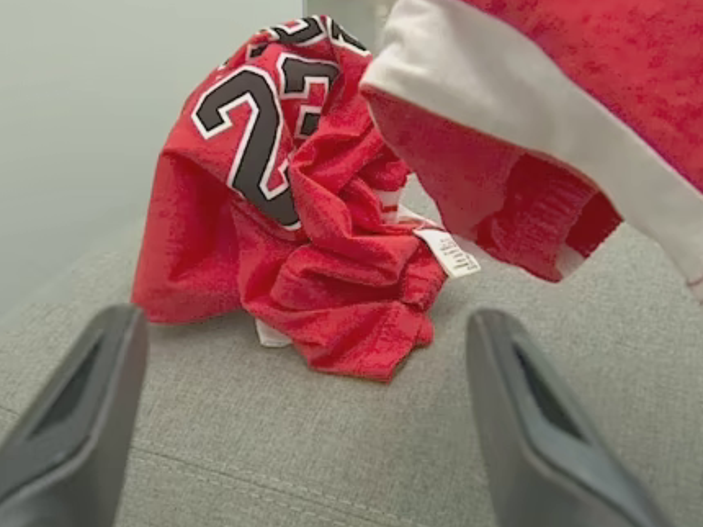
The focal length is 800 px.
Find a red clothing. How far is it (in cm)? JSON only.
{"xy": [277, 236], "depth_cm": 37.6}
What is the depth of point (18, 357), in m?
0.422
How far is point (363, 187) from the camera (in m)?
0.368
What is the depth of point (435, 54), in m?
0.202
